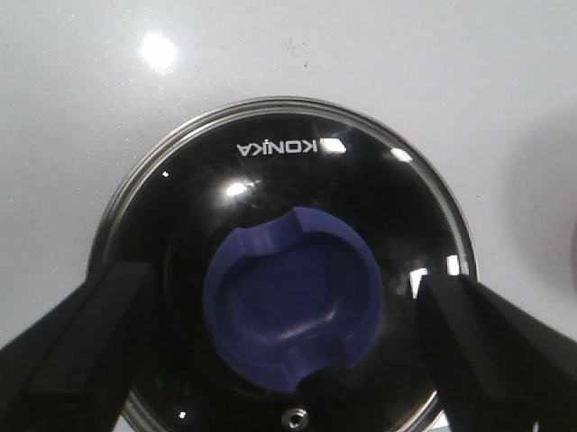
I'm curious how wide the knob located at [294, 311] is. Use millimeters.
about 57 millimeters
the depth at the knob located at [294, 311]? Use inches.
about 6 inches
